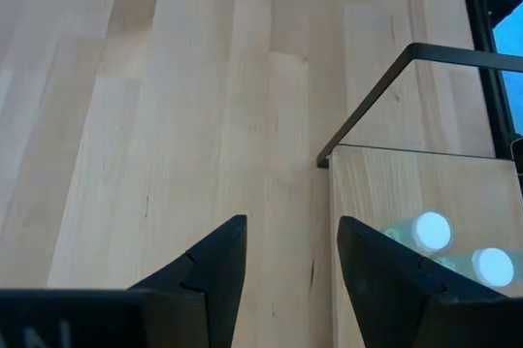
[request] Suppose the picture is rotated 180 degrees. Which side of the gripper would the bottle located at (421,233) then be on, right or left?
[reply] Left
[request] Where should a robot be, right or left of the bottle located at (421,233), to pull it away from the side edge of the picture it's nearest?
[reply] Left
